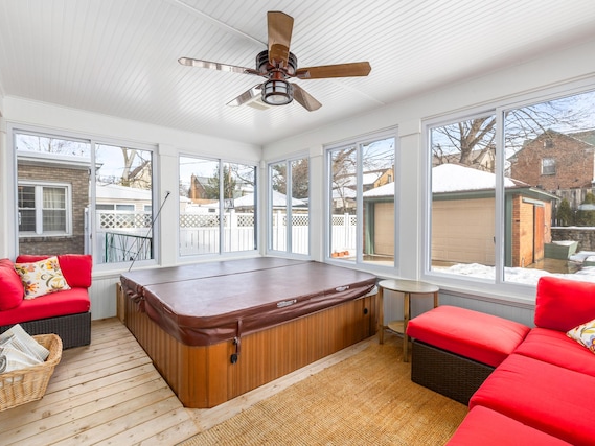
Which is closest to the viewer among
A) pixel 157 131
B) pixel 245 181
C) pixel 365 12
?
pixel 365 12

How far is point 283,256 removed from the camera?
518cm

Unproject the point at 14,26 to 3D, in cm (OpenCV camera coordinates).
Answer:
(-201, -139, 200)

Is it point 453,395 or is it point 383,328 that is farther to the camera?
point 383,328

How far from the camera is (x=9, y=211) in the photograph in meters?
3.22

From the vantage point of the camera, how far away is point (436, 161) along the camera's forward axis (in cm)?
326

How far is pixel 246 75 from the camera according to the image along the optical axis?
2.74m

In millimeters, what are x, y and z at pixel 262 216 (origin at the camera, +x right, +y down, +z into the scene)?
(-666, -120, 5488)

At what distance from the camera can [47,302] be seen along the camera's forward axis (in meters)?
2.68

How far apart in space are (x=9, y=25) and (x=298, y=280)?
3.11 metres

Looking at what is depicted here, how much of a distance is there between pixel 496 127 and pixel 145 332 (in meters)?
3.92

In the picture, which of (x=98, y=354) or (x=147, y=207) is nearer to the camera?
(x=98, y=354)

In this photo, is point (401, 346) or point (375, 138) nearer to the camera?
point (401, 346)

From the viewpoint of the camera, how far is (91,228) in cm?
376

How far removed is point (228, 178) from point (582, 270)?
4704 mm

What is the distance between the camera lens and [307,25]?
2042mm

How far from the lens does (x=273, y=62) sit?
6.34 ft

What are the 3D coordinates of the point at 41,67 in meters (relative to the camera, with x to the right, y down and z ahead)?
(-2.31, -1.40, 2.55)

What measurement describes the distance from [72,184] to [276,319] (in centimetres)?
352

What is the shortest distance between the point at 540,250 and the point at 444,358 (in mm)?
1420

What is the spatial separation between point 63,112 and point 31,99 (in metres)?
0.29

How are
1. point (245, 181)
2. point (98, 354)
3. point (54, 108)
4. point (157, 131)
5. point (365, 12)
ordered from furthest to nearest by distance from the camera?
point (245, 181) → point (157, 131) → point (54, 108) → point (98, 354) → point (365, 12)

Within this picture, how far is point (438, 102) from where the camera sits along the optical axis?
310 centimetres
